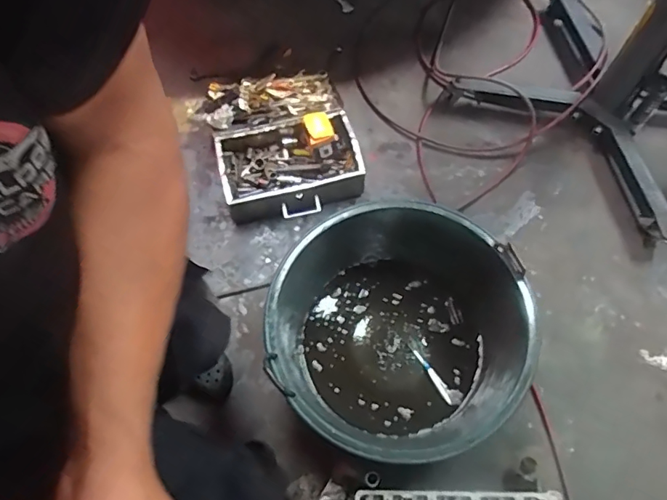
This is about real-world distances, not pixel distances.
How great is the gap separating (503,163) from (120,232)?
4.800ft

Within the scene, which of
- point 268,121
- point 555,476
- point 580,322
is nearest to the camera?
point 555,476

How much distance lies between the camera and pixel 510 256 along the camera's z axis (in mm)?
1169

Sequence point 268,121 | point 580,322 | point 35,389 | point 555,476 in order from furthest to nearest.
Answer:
1. point 268,121
2. point 580,322
3. point 555,476
4. point 35,389

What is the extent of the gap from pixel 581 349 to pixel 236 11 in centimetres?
162.1

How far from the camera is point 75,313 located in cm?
33.4

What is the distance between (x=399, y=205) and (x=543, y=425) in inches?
25.90

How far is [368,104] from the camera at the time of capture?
1.676 metres

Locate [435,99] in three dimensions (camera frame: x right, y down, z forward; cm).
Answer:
(34.3, -50.4, 170.4)

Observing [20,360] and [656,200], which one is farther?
[656,200]

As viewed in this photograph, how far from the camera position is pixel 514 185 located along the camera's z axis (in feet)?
5.137

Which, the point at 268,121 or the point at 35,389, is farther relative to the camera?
the point at 268,121

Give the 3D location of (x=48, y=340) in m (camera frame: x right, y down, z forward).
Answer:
(-0.184, 0.058, 0.327)

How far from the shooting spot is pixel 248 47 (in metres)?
1.859

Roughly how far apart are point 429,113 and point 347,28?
485 mm

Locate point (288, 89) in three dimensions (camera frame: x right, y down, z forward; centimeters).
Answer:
(-14.3, -51.4, 161.8)

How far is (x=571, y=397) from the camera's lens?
129.7cm

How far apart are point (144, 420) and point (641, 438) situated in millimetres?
1309

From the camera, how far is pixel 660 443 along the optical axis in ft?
4.044

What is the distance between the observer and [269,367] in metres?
1.083

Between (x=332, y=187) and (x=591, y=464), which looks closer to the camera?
(x=591, y=464)

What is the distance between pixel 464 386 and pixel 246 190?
83.0cm

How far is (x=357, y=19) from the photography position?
73.85 inches
